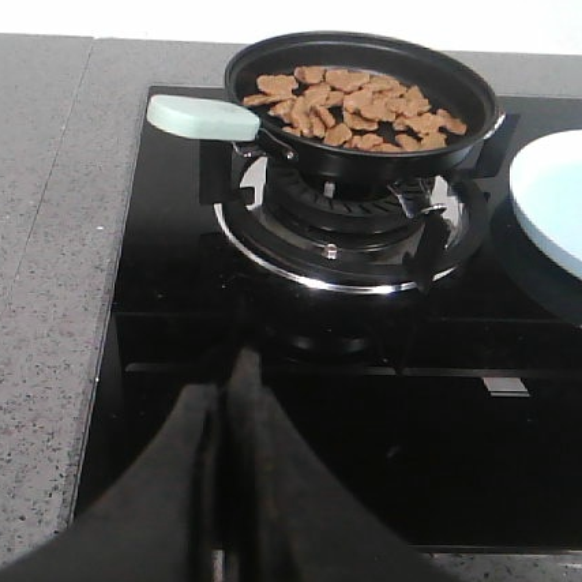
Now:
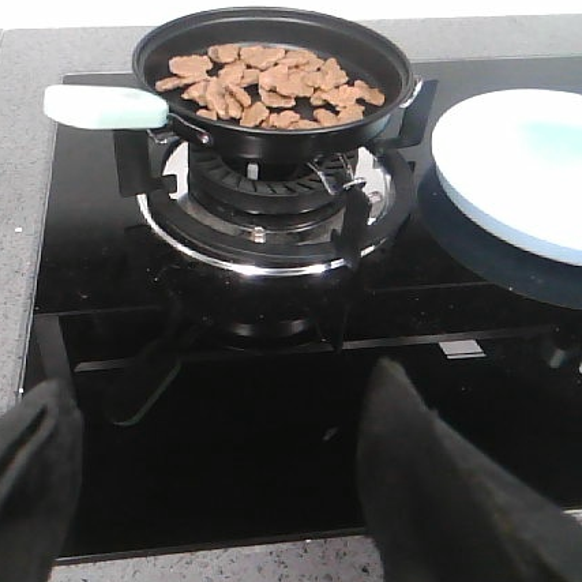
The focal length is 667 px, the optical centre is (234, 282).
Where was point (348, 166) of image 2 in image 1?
[427, 192]
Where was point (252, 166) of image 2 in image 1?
[329, 185]
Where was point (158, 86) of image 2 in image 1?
[246, 102]
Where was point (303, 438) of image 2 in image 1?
[365, 452]
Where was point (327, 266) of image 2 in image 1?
[397, 288]
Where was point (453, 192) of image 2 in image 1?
[528, 225]
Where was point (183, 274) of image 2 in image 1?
[254, 283]
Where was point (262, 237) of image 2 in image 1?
[334, 254]
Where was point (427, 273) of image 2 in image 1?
[496, 303]
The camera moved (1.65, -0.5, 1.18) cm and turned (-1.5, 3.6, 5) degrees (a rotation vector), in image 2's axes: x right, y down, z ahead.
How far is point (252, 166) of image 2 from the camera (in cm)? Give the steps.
In image 1: (329, 185)
Lens distortion: small
With the camera's turn undone = (329, 185) rotated by (1.5, -3.6, -5) degrees = (277, 162)
Parallax in x = 277 − 252 = 25 px
Pixels from centre = 277 − 234 = 43 px
Depth = (focal length × move right − pixels from centre × move ahead) ÷ parallax = (667 × 1.65 − 43 × 1.18) ÷ 25 = (1100.55 − 50.74) ÷ 25 = 1049.81 ÷ 25 = 42.0 cm
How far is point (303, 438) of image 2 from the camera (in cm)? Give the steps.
In image 1: (365, 452)
Lens distortion: small
With the camera's turn undone = (365, 452) rotated by (1.5, -3.6, -5) degrees = (335, 422)
Parallax in x = 335 − 303 = 32 px
Pixels from centre = 335 − 234 = 101 px
Depth = (focal length × move right − pixels from centre × move ahead) ÷ parallax = (667 × 1.65 − 101 × 1.18) ÷ 32 = (1100.55 − 119.18) ÷ 32 = 981.37 ÷ 32 = 30.7 cm
